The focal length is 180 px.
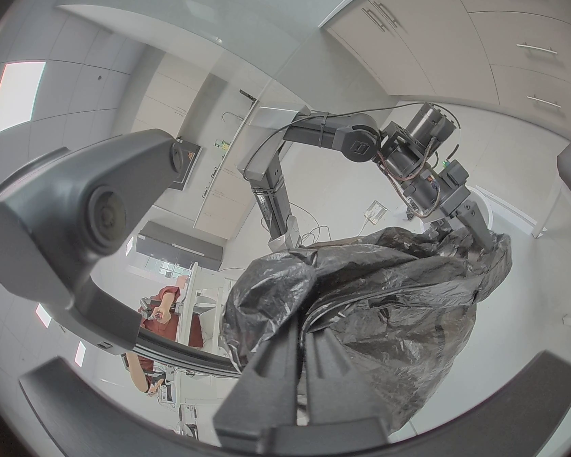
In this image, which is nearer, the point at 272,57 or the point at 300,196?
the point at 272,57

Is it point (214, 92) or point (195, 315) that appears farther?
point (214, 92)

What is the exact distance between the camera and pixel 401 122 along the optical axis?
36.17 inches

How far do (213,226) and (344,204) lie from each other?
2549mm

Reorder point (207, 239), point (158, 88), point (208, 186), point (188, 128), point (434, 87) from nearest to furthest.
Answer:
point (434, 87) < point (158, 88) < point (188, 128) < point (208, 186) < point (207, 239)

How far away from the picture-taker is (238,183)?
2.722 metres

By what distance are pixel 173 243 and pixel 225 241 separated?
107.8cm

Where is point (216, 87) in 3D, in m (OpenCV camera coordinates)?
(-1.070, -2.069, 2.078)

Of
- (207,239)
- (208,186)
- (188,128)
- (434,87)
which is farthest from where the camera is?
(207,239)

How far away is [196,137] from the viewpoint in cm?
246.9

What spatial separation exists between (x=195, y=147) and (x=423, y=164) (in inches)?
123.63

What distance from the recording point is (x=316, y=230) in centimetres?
135.8

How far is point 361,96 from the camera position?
36.44 inches

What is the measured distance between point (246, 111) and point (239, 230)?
204.7 cm

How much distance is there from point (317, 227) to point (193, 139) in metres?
2.506

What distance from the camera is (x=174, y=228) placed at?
3.285 meters

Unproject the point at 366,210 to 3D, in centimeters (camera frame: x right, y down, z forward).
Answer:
(49.3, -10.9, 100.0)

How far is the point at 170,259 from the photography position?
3.135 meters

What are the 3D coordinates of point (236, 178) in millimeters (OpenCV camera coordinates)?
(-780, -771, 2664)

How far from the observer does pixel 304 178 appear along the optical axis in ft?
5.914

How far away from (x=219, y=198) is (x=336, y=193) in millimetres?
2116

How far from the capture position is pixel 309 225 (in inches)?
57.76

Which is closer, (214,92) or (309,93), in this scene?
(309,93)
